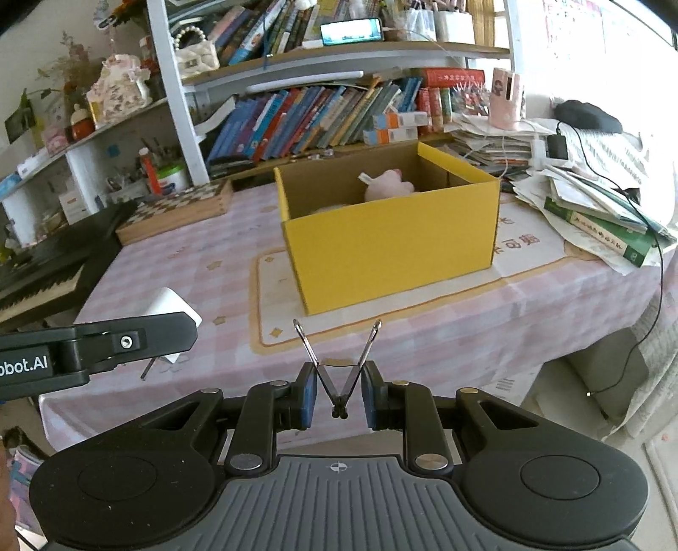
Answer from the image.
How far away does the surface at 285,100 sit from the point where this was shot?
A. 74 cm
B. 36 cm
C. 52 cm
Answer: A
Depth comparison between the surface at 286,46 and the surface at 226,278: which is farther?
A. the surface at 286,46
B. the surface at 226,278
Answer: A
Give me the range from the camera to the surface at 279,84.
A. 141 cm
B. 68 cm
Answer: B
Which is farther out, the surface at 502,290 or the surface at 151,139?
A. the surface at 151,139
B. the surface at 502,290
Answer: A
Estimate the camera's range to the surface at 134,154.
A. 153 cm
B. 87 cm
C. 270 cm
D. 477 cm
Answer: B
